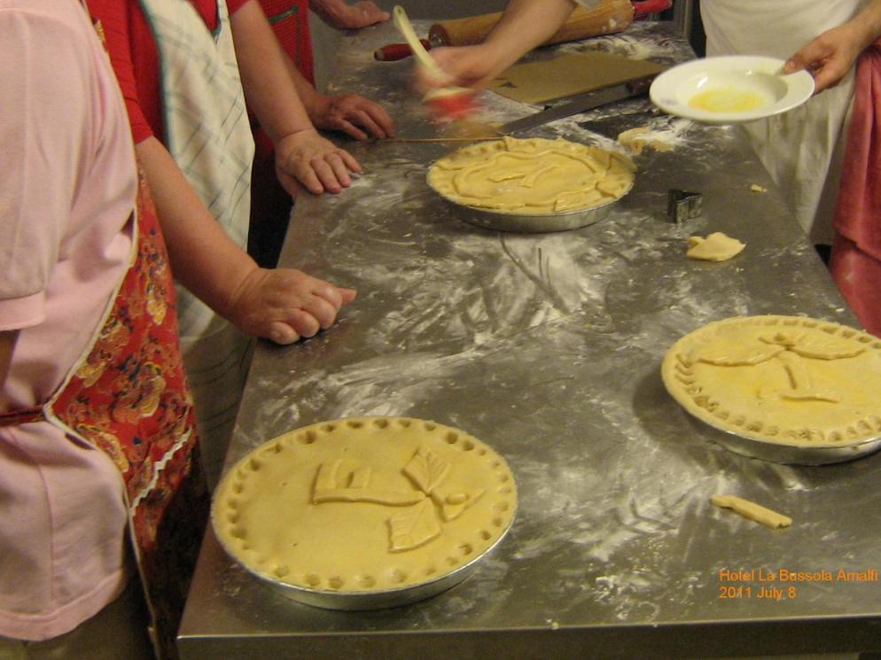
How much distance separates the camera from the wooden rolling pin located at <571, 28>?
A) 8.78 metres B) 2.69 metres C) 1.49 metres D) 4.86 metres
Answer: B
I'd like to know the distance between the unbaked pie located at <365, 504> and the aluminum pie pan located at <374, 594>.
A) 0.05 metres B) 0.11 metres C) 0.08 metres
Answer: B
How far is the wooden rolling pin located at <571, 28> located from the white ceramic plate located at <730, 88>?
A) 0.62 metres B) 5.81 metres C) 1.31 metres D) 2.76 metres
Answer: A
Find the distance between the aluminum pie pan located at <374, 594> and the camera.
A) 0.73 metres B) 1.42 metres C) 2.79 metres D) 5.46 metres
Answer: B
